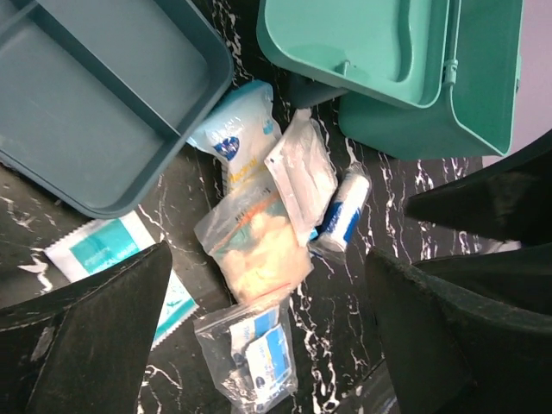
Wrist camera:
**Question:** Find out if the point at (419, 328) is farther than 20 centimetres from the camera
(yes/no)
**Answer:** no

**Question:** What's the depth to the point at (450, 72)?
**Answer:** I'd say 26.3 centimetres.

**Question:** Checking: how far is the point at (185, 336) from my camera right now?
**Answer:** I'd estimate 26.7 centimetres.

